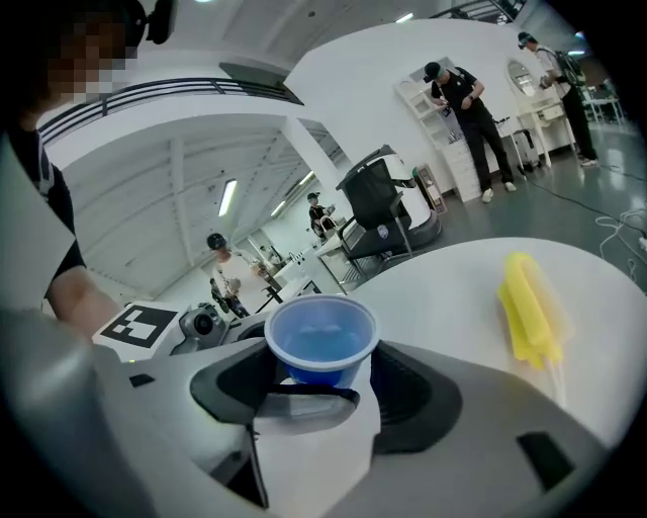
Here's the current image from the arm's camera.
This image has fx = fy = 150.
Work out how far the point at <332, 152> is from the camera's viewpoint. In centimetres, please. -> 422.5 cm
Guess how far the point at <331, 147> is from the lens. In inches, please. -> 153.2 in
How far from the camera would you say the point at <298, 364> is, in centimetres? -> 6.2 cm
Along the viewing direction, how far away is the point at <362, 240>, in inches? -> 53.4 in
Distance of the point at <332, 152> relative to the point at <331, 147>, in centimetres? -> 34.7 cm
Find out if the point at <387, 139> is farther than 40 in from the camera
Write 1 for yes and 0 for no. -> 1
